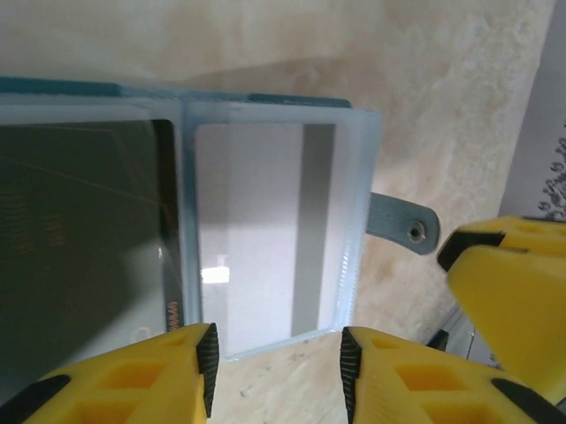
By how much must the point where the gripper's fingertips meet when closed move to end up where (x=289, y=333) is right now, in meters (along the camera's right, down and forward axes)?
(0.004, 0.013, 0.045)

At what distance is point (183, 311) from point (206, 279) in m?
0.013

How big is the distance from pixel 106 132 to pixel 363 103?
125 mm

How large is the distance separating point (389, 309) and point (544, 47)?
0.384 meters

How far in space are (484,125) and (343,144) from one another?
10.74 inches

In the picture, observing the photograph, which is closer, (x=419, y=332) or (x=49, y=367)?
(x=49, y=367)

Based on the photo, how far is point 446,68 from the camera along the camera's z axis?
0.228 metres

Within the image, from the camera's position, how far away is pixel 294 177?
0.383ft

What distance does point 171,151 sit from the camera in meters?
0.095

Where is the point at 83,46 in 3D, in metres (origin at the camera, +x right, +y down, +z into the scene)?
(-0.046, -0.040, 0.081)

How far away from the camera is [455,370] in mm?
66

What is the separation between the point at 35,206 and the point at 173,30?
5.8 centimetres

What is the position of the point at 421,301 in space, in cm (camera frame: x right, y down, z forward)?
(14.1, 8.5, 33.8)

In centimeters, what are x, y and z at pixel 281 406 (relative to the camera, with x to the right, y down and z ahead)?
(0.3, 10.9, 19.7)

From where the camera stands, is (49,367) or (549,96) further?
(549,96)

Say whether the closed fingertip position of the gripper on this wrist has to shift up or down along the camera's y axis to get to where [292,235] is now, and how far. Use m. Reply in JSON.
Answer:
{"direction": "up", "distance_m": 0.027}

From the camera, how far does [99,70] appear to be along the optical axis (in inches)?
3.33

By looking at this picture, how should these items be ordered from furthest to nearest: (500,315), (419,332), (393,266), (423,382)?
(419,332), (393,266), (500,315), (423,382)

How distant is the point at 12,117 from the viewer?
0.071 meters

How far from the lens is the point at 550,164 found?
1.584 feet

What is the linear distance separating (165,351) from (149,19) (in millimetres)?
82

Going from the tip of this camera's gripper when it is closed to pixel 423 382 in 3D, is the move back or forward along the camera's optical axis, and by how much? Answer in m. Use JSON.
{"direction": "back", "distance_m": 0.022}

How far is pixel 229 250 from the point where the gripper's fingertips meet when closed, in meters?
0.034

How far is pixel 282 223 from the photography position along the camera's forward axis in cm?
12.0

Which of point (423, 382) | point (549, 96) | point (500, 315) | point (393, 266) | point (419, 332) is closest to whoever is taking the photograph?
point (423, 382)

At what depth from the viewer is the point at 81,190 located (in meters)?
0.083

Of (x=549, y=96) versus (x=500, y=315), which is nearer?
(x=500, y=315)
